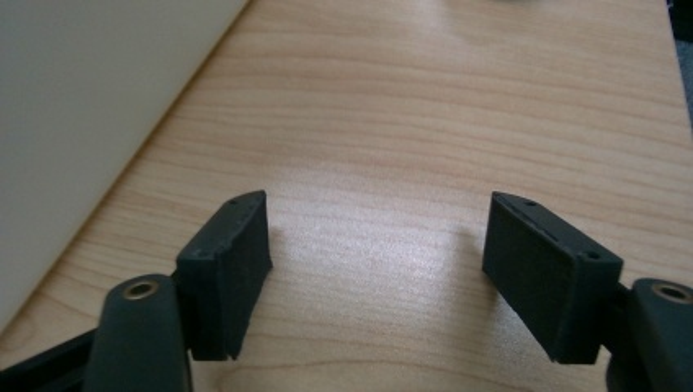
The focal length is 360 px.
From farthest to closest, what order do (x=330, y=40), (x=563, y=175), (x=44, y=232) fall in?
1. (x=330, y=40)
2. (x=563, y=175)
3. (x=44, y=232)

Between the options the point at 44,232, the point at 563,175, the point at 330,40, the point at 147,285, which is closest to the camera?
the point at 147,285

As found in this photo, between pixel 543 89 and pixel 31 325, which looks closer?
pixel 31 325

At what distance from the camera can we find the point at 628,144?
0.12 metres

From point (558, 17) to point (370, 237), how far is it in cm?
13.0

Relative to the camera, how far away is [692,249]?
0.360 feet

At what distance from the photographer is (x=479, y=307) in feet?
0.34

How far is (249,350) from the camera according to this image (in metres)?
0.10

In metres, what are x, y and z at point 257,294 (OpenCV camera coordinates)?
(-0.020, 0.023, 0.082)

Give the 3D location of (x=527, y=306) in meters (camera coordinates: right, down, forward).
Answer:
(0.038, 0.024, 0.075)

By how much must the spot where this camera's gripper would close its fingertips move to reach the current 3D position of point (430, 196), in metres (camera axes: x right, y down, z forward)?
(0.019, -0.006, 0.004)

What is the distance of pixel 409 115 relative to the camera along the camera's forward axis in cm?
12.9

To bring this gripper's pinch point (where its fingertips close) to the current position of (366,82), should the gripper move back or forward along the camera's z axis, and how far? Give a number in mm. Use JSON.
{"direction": "forward", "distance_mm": 23}

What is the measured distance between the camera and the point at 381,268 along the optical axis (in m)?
0.11

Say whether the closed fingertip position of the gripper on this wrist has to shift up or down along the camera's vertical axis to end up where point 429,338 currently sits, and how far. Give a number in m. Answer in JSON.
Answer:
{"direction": "down", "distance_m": 0.033}

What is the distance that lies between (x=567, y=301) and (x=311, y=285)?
0.07 metres

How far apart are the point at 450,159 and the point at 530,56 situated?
2.42 inches

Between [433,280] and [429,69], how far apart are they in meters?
0.08

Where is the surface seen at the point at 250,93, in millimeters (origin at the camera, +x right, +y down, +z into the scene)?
(-35, -38, 132)

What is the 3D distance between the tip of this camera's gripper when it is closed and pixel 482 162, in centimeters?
4.3

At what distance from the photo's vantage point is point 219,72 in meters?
0.14

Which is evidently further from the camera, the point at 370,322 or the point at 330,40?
the point at 330,40

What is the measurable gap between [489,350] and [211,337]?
74 millimetres

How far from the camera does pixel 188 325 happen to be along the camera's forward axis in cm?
6.5

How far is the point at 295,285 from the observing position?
0.10 meters

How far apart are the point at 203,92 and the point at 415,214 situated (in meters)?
0.09

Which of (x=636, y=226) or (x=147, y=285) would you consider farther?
(x=636, y=226)
